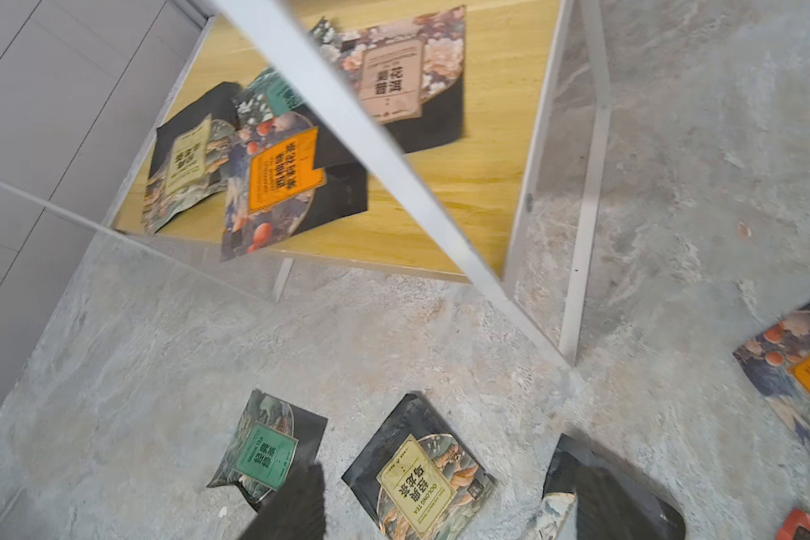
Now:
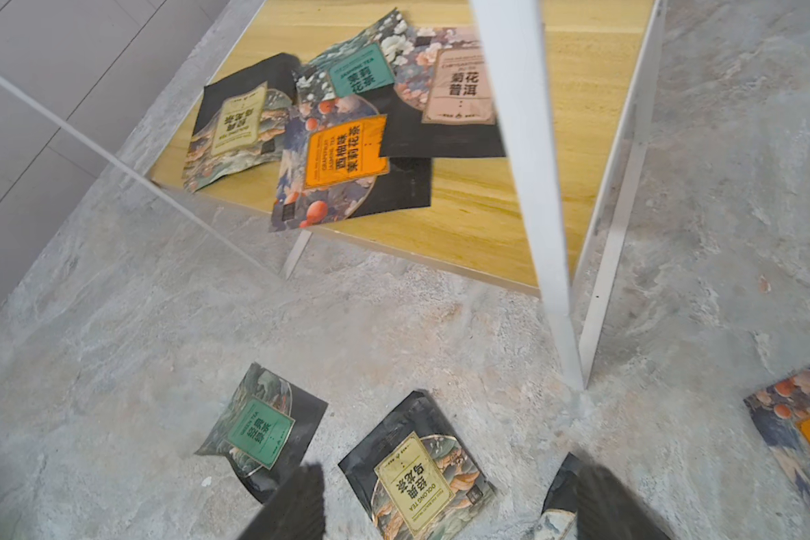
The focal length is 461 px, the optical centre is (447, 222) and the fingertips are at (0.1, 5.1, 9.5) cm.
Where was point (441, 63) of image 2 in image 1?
[366, 64]
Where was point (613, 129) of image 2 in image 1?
[537, 100]
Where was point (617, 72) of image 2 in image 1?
[537, 41]
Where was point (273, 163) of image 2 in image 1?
[221, 193]
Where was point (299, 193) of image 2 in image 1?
[245, 218]
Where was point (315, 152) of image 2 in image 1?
[256, 175]
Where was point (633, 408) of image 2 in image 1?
[623, 379]
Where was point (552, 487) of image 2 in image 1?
[550, 470]
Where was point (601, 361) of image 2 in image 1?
[587, 335]
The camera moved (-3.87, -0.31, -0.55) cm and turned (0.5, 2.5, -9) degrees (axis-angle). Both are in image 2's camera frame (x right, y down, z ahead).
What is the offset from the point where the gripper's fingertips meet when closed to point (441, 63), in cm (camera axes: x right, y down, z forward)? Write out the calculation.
Same point in image 1: (366, 64)
Lens distortion: small
Without the rotation = (366, 64) rotated by (-0.5, -2.5, 9) degrees = (371, 55)
Shift in x = 371 - 441 = -70 px
Pixels from centre = 371 - 447 = -76 px
Depth = (focal length · move right - pixels from centre · move ahead) / shift = (461 · (-3.87) - (-76) · (-0.55)) / (-70) = (-1784.07 - 41.8) / (-70) = -1825.87 / (-70) = 26.1 cm
Right of the camera ≈ -0.4 cm
Down from the camera ≈ -8.4 cm
Offset = (right, down, depth) - fingertips = (-0.4, -8.4, 26.1) - (0.1, 5.1, 9.5) = (-0.5, -13.5, 16.6) cm
If I closed now, would that point be between the fingertips? no
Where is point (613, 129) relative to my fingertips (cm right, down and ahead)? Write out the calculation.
Same point in image 1: (537, 100)
Lens distortion: small
Without the rotation = (537, 100) rotated by (-0.5, -2.5, 9) degrees = (534, 119)
Shift in x = 534 - 613 = -79 px
Pixels from centre = 534 - 447 = 87 px
Depth = (focal length · move right - pixels from centre · move ahead) / shift = (461 · (-3.87) - 87 · (-0.55)) / (-79) = (-1784.07 - (-47.85)) / (-79) = -1736.22 / (-79) = 22.0 cm
Right of the camera ≈ 7.9 cm
Down from the camera ≈ -4.1 cm
Offset = (right, down, depth) - fingertips = (7.9, -4.1, 22.0) - (0.1, 5.1, 9.5) = (7.8, -9.2, 12.5) cm
If I closed now, would that point be between the fingertips? no
